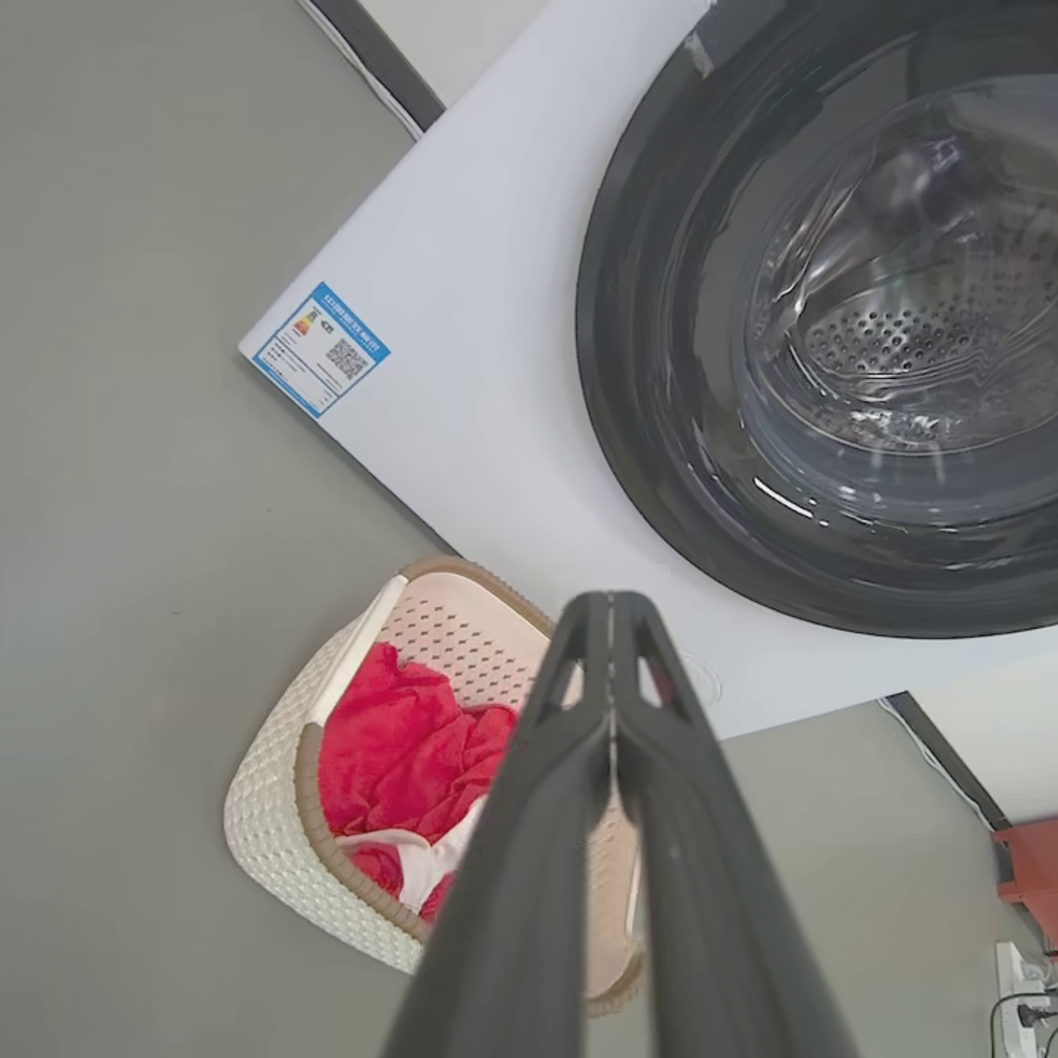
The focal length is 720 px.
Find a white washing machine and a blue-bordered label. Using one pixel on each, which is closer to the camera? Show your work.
White washing machine: pixel (926, 332), depth ~ 54.0 cm
Blue-bordered label: pixel (325, 350), depth ~ 62.5 cm
Comparison: 54.0 < 62.5
Closer to the camera: white washing machine
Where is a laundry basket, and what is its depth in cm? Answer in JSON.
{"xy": [450, 614], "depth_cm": 58.6}
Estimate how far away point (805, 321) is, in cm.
53.5
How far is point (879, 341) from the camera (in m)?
0.549
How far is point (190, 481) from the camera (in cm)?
56.1
